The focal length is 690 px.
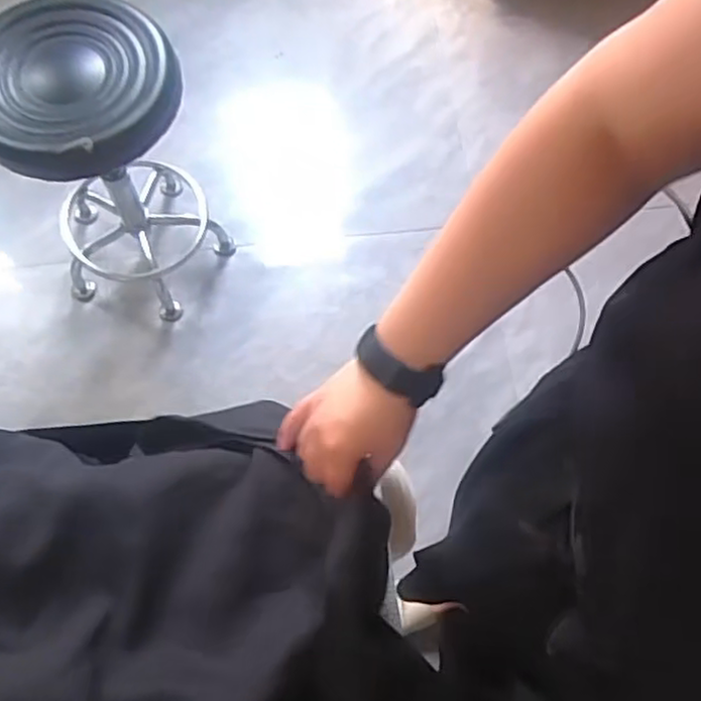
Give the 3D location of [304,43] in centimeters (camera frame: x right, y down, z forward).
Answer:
(-11.7, -79.4, 188.1)

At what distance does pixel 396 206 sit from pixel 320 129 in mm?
324

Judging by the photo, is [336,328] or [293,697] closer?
[293,697]

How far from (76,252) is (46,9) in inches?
19.39

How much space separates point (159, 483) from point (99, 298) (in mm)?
1077

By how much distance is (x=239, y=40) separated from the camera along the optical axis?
1.89 meters

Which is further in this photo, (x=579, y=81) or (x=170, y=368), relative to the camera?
(x=170, y=368)

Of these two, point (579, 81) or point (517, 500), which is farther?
point (517, 500)

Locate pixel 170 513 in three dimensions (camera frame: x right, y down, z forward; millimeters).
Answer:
(-149, 137, 579)

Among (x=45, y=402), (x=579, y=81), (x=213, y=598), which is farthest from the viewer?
(x=45, y=402)

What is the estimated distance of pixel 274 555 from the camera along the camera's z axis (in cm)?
55.6

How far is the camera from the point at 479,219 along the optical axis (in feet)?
1.32

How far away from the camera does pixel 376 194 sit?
1.72 meters

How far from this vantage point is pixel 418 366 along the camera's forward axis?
0.48m

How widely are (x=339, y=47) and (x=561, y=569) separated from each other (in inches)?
69.85

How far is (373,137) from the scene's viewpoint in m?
1.88

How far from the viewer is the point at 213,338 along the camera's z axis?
1548 mm

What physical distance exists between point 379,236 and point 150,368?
0.61m

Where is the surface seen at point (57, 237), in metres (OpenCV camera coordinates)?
(-0.657, -0.251, 1.631)

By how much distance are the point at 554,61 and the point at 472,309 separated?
1.76 meters

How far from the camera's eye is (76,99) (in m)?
1.21

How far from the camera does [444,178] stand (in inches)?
67.89

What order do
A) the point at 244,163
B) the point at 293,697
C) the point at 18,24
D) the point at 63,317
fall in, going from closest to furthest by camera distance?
the point at 293,697, the point at 18,24, the point at 63,317, the point at 244,163
